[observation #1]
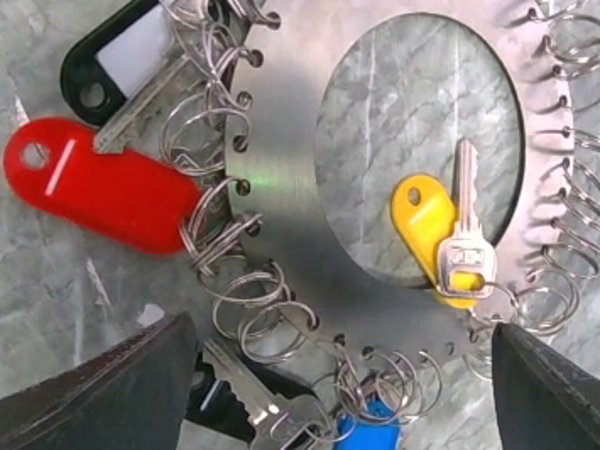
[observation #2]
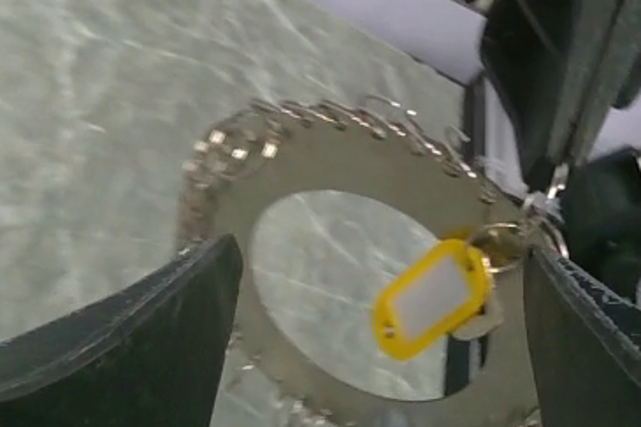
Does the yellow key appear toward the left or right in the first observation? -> right
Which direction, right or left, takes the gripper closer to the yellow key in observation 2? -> right
